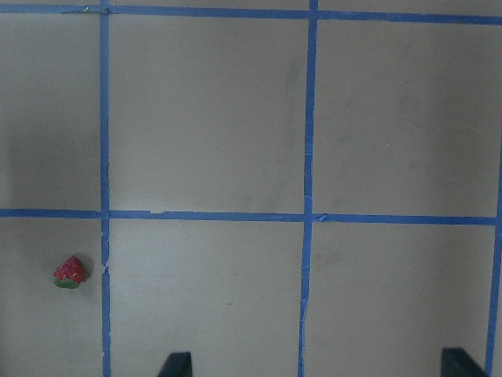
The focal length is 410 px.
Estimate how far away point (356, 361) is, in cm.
51.3
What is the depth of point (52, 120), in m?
0.48
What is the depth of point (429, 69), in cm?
48.5
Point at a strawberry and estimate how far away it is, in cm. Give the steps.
Pixel: (69, 273)
Endpoints: (61, 264), (78, 285)
Apparent span = √((78 − 61)² + (285 − 264)²) = 27 px
Actual span ≈ 3.2 cm
Distance from the camera = focal length × actual span ÷ apparent span = 410 × 3.2 ÷ 27 = 48.6 cm
